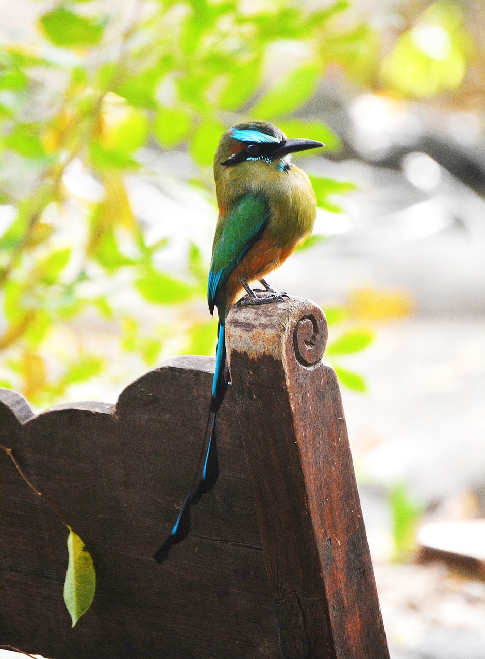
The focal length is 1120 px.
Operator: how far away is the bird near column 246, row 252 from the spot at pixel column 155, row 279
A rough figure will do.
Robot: Approximately 180mm
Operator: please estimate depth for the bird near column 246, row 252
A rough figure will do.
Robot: Approximately 765mm
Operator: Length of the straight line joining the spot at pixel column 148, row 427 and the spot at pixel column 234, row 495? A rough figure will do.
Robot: Approximately 66mm
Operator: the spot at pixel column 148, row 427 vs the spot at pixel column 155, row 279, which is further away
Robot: The spot at pixel column 155, row 279
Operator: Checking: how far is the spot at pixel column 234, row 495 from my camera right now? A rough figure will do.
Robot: Approximately 672mm
